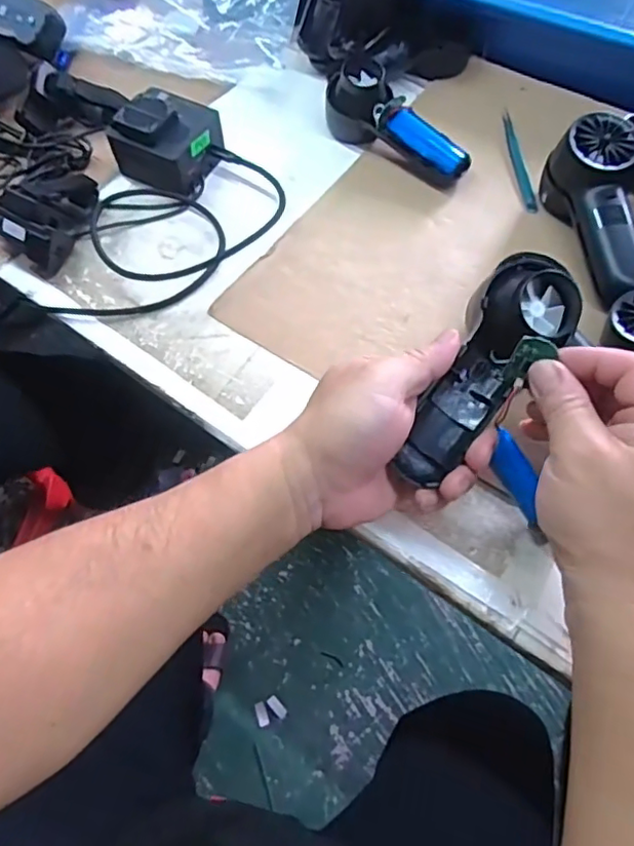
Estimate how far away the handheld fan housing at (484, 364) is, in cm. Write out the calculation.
Edges: (559, 263), (400, 476)
True size across the line of sight ~ 15.6 cm
Apparent size = sqrt((559 - 400)**2 + (476 - 263)**2) = 266 px
Focal length ~ 590 px
Depth = focal length * true size / apparent size = 590 * 15.6 / 266 = 34.6 cm
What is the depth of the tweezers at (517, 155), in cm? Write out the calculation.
Edges: (502, 116), (533, 212)
True size across the line of sight ~ 9.2 cm
Apparent size = sqrt((533 - 502)**2 + (212 - 116)**2) = 101 px
Depth = focal length * true size / apparent size = 590 * 9.2 / 101 = 53.7 cm
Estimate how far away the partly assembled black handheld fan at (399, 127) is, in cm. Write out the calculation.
Edges: (335, 73), (448, 188)
True size across the line of sight ~ 14.6 cm
Apparent size = sqrt((448 - 335)**2 + (188 - 73)**2) = 161 px
Depth = focal length * true size / apparent size = 590 * 14.6 / 161 = 53.5 cm
